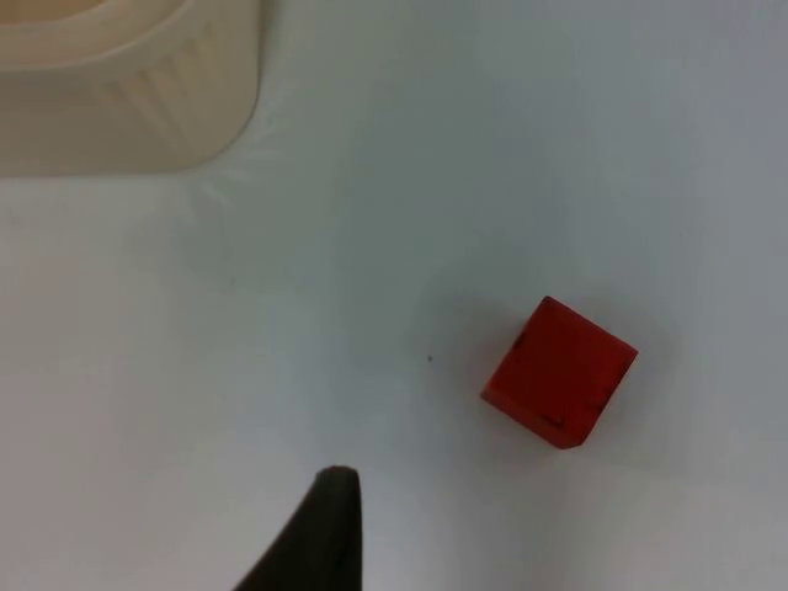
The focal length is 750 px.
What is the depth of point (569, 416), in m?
0.333
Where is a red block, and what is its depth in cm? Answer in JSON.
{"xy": [560, 369], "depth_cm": 33.7}
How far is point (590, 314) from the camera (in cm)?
39.9
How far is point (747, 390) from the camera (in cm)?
38.7
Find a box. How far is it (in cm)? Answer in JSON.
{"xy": [136, 86], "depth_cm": 31.7}
